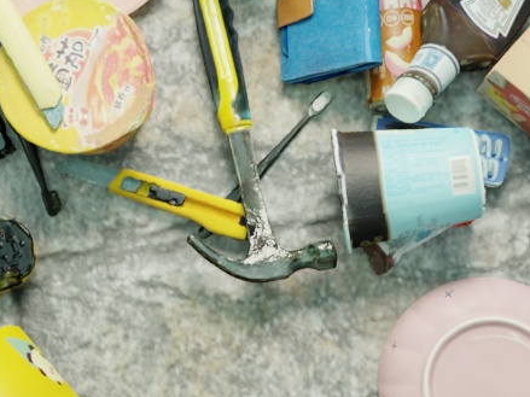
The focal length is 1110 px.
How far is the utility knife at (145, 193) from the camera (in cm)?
102.3
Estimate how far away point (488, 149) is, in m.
1.00
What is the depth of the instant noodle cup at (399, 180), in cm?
95.6
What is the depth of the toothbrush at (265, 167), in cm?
102.6
